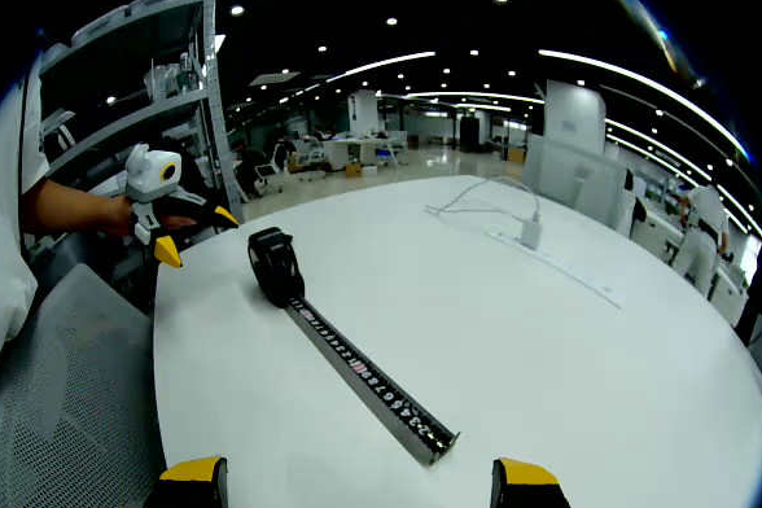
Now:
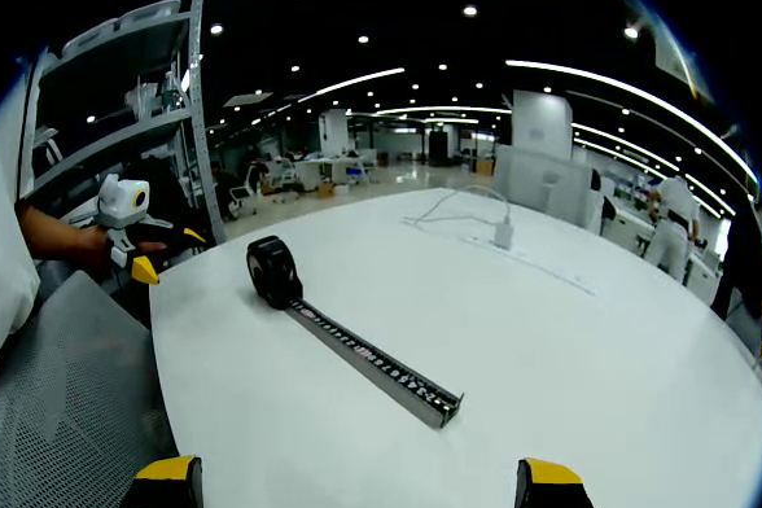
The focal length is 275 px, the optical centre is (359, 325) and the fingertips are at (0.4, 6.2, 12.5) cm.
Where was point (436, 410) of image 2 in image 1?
[427, 446]
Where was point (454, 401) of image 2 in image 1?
[449, 437]
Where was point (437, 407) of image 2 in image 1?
[429, 443]
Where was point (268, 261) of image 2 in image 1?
[267, 256]
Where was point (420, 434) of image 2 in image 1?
[410, 465]
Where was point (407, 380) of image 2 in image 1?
[401, 406]
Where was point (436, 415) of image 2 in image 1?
[426, 451]
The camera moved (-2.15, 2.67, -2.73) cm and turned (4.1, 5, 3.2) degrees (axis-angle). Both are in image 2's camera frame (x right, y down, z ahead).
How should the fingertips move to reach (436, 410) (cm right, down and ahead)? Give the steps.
Same point in image 1: (427, 446)
Lens distortion: too large to triangulate
Depth by eye: about 19.4 cm
Right of the camera: about 5.7 cm
Down from the camera: about 6.4 cm
From the fingertips = (right, down, depth) - fingertips = (5.7, 6.4, 19.4) - (0.4, 6.2, 12.5) = (5.3, 0.2, 6.9) cm
If I closed now, would that point be between the fingertips? no
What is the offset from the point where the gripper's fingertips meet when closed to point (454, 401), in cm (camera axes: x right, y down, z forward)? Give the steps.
Same point in image 1: (449, 437)
Lens distortion: too large to triangulate
Depth by eye: about 19.6 cm
Right of the camera: about 7.2 cm
Down from the camera: about 5.8 cm
From the fingertips = (right, down, depth) - fingertips = (7.2, 5.8, 19.6) - (0.4, 6.2, 12.5) = (6.8, -0.4, 7.1) cm
If I closed now, would that point be between the fingertips? no
